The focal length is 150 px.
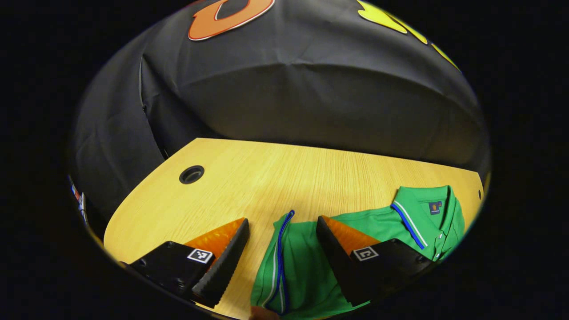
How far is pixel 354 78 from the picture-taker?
0.160m

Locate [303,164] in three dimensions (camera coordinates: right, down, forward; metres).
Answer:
(0.032, 0.004, 0.224)

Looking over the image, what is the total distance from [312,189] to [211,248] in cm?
14.4

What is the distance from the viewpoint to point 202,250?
0.214 ft

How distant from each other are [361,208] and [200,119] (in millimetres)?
392

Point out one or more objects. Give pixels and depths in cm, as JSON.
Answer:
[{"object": "green polo shirt", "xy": [382, 222], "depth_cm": 12.7}, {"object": "wooden table", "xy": [266, 178], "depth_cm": 20.1}]

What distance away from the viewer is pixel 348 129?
0.223 metres

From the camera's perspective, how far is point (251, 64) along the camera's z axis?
0.610ft

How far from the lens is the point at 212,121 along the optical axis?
29.4 cm

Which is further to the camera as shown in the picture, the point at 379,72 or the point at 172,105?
the point at 172,105

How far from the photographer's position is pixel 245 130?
0.950 ft

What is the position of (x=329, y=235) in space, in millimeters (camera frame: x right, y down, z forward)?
(39, 71, 102)

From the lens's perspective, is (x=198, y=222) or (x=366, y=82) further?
(x=366, y=82)

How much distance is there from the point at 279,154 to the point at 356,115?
6.00 inches

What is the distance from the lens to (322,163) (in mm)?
226

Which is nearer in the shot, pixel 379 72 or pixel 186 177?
pixel 379 72

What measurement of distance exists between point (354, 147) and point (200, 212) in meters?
0.276

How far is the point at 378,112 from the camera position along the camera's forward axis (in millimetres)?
182
